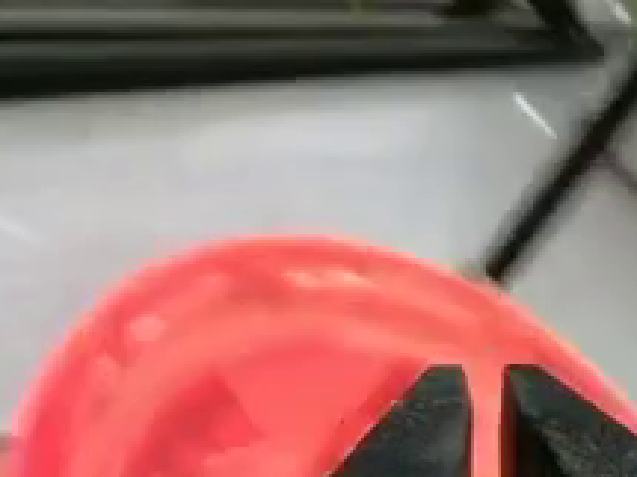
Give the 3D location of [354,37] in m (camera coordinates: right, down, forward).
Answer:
(0.016, -0.087, 0.416)

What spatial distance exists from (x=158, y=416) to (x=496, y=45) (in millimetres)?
345

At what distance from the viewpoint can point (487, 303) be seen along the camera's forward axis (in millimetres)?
236

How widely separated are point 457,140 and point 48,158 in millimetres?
187

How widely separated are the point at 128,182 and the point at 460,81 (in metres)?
0.207

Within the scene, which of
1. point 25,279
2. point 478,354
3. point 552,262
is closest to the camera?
point 478,354

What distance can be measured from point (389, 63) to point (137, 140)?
0.146 meters

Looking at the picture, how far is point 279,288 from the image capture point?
211mm

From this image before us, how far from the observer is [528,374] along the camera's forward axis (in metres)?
0.100

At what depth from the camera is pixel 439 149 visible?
0.407 meters

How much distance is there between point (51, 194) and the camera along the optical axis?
291 mm

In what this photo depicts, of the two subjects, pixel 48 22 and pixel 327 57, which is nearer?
pixel 48 22

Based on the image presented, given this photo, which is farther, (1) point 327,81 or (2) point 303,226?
(1) point 327,81

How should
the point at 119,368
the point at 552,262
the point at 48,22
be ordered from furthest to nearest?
the point at 552,262 → the point at 48,22 → the point at 119,368

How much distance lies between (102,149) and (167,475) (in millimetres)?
160

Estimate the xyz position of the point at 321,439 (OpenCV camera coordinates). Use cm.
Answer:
(0.1, 4.2, 20.2)

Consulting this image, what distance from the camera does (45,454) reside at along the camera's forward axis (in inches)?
6.29

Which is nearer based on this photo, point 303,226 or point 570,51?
point 303,226

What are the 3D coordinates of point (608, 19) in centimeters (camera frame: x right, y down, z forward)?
(15.7, -11.8, 50.9)

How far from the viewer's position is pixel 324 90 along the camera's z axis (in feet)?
1.315

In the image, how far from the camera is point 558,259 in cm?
38.8

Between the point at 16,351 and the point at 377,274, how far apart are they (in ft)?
0.309

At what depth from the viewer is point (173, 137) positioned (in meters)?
0.335
